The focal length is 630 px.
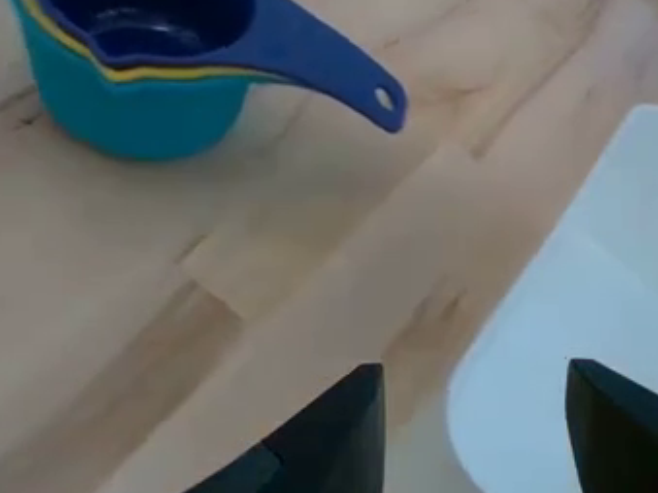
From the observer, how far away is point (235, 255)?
276 millimetres

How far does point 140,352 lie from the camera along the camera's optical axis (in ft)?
0.795

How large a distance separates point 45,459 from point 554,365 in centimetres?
20.8

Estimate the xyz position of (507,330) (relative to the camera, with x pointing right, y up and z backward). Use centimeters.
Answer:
(8.4, -3.9, -28.4)

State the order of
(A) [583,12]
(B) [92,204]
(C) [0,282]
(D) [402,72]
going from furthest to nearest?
1. (A) [583,12]
2. (D) [402,72]
3. (B) [92,204]
4. (C) [0,282]

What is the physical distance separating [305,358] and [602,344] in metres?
0.150

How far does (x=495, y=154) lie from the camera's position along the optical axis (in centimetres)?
35.8

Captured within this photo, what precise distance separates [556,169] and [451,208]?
0.281 ft

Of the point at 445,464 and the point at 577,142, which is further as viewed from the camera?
the point at 577,142

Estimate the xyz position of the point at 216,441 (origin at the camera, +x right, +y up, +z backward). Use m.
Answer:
(-0.040, -0.071, -0.232)

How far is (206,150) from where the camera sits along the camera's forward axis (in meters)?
0.301

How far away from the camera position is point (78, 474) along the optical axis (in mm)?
215

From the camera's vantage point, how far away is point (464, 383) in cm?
17.2

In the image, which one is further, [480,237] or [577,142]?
[577,142]

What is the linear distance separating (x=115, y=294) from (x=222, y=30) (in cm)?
11.5

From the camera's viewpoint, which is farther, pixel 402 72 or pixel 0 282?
pixel 402 72

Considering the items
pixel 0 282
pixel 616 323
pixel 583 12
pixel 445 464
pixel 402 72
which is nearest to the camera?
pixel 445 464

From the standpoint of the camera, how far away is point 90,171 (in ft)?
0.914

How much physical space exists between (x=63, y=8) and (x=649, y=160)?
255mm

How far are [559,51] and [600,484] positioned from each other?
16.18 inches

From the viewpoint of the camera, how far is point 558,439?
0.263 meters

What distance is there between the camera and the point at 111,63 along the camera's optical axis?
0.221 metres

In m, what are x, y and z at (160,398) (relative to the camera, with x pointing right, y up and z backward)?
(-0.060, -0.055, -0.235)
